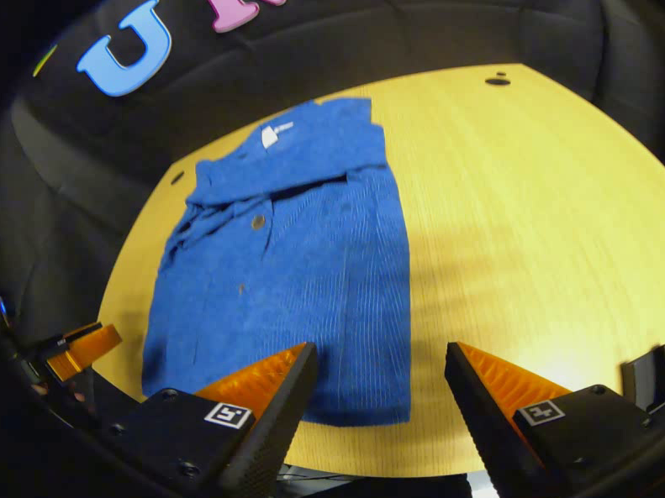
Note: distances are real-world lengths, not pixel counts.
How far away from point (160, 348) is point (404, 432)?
0.34 metres

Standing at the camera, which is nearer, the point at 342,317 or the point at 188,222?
the point at 342,317

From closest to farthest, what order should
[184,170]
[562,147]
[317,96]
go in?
[562,147]
[317,96]
[184,170]

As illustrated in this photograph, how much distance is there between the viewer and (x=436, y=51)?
0.43 meters

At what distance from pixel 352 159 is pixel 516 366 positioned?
1.063 feet

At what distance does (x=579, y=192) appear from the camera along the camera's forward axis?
191 millimetres

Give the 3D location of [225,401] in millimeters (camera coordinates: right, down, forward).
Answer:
(-48, 73, 90)

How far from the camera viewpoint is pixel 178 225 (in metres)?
0.43

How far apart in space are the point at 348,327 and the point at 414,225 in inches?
5.10

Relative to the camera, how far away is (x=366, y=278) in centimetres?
23.9

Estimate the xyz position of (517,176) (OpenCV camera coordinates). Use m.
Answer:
(0.203, -0.092, 0.237)

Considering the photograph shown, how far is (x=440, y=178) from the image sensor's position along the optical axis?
0.919 ft

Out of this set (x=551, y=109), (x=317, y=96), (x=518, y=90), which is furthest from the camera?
(x=317, y=96)

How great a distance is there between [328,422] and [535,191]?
0.32 meters

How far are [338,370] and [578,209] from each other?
0.29 m

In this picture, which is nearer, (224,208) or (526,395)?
(526,395)

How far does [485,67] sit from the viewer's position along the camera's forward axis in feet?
1.41

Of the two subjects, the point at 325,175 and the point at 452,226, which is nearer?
the point at 452,226

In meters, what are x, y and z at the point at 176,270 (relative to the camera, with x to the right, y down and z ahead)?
(-0.256, 0.041, 0.384)

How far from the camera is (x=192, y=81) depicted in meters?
0.48

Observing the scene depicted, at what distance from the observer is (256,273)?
30.2 centimetres

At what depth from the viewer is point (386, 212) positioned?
273 mm

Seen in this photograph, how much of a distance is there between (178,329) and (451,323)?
1.103ft
